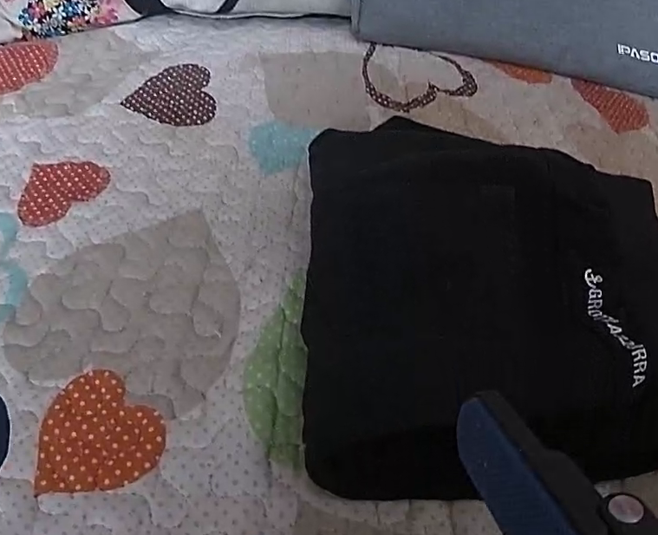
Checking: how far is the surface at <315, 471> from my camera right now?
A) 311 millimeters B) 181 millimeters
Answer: B
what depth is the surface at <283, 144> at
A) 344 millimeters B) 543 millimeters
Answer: A
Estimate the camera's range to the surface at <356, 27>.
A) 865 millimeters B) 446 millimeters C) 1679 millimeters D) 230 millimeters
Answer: B
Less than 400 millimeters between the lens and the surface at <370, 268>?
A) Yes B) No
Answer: A
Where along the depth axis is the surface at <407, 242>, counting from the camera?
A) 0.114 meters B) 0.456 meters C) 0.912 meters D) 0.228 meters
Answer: D
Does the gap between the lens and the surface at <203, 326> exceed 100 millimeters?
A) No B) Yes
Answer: B
